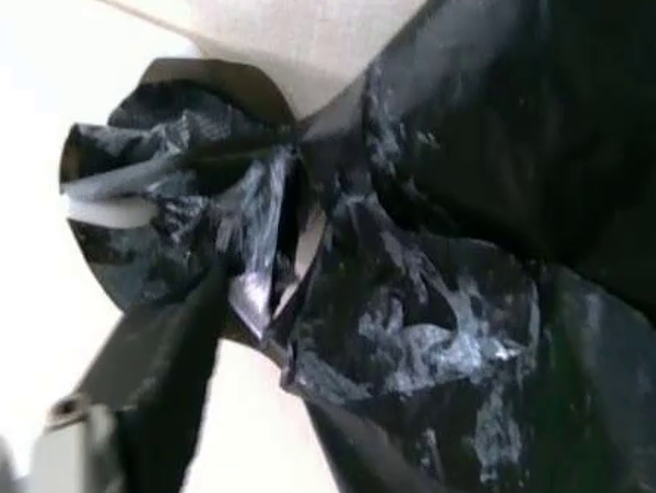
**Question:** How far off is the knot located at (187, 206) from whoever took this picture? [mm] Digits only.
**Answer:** 107

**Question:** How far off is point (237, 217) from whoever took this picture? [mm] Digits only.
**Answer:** 105

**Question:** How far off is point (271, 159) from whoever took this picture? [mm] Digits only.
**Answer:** 103

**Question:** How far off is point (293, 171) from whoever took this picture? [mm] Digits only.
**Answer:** 105

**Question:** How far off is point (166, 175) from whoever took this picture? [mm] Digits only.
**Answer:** 106

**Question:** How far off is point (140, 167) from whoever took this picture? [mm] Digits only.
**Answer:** 112

